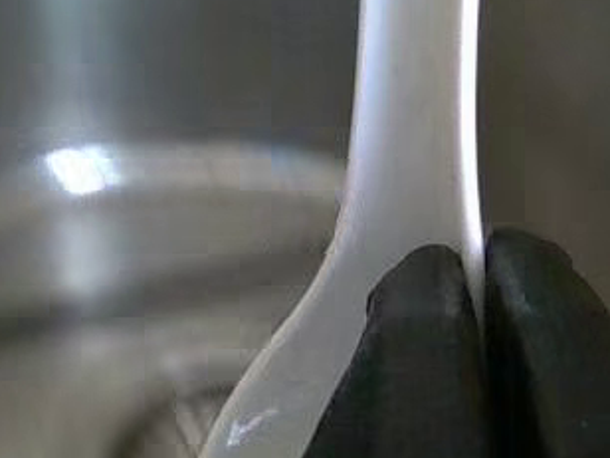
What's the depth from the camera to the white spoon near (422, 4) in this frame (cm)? Roughly 10.1 centimeters.
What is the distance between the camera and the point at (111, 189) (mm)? Roughly 401 millimeters.
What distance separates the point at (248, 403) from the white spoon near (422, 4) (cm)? Roughly 5.9 centimeters.
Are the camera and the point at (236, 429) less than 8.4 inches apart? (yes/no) Yes.
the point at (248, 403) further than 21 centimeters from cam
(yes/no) No.
